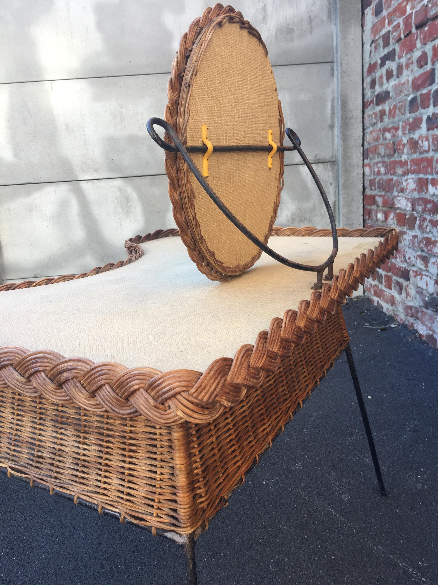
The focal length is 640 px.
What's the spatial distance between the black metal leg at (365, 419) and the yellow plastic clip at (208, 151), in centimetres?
98 cm

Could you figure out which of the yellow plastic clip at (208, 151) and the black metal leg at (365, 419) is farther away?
the black metal leg

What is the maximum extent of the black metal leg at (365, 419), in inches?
17 in

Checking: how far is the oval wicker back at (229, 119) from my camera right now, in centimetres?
134 cm

